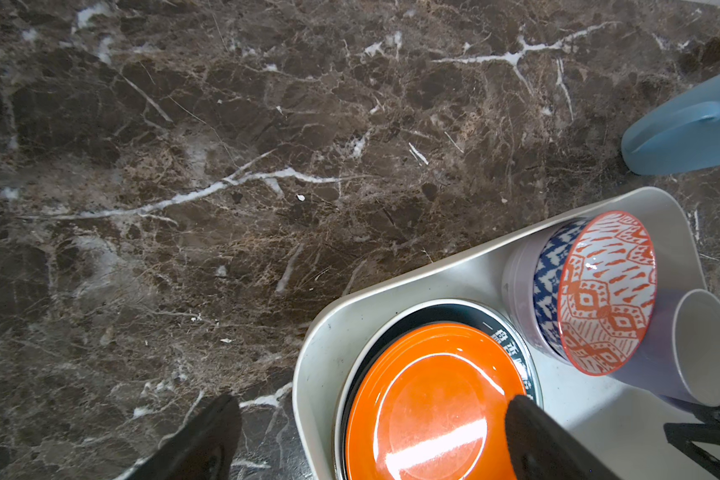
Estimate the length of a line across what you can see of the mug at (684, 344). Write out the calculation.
True span: about 9.7 cm
Edges: (666, 396), (705, 289)
Span in the image = sqrt((705 - 666)^2 + (396 - 289)^2) = 114 px
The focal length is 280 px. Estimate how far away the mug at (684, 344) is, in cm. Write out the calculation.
Distance = focal length * true span / span in the image = 280 * 9.7 / 114 = 23.8 cm
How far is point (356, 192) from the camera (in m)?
0.254
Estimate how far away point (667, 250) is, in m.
0.270
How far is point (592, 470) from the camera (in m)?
0.063
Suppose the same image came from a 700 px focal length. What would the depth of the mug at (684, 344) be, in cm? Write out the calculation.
Distance = focal length * true span / span in the image = 700 * 9.7 / 114 = 59.6 cm
